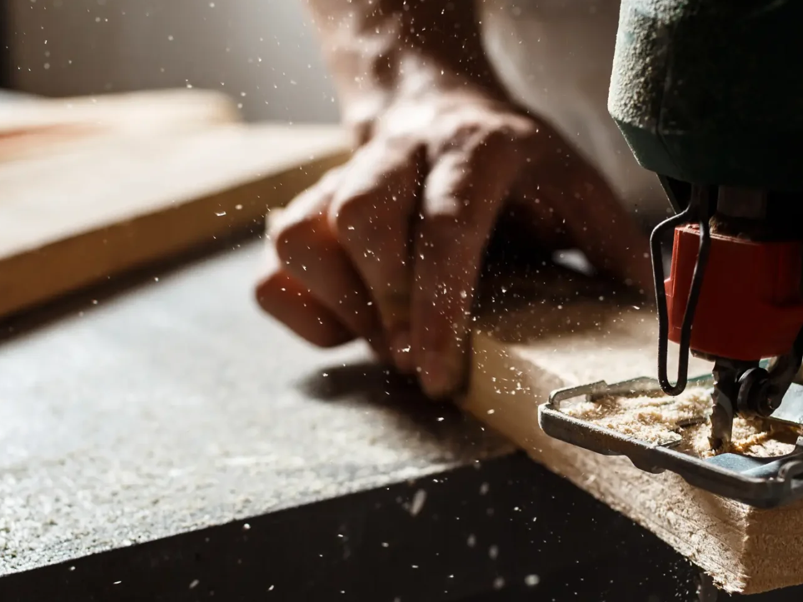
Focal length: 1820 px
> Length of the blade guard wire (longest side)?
0.065 metres
